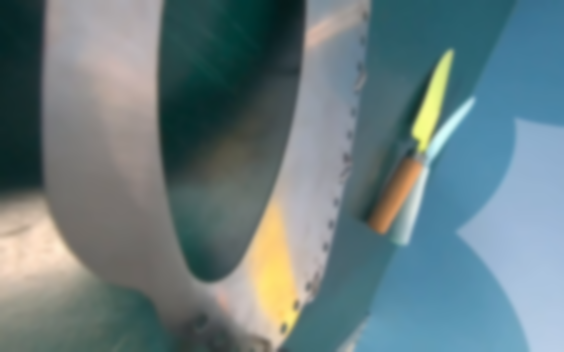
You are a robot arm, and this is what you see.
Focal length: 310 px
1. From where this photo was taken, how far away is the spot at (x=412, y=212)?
40.7 centimeters
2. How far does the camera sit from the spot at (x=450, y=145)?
59.2 centimeters
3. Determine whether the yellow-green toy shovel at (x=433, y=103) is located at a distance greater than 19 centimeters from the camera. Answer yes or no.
Yes
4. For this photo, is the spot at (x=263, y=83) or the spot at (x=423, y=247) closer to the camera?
The spot at (x=263, y=83)
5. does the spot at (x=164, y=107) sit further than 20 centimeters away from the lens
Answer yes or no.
No
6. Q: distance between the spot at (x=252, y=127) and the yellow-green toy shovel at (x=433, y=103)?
25.2 centimeters
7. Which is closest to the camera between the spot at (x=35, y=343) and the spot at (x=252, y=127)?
The spot at (x=35, y=343)
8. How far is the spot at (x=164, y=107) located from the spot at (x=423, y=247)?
63.7 centimeters
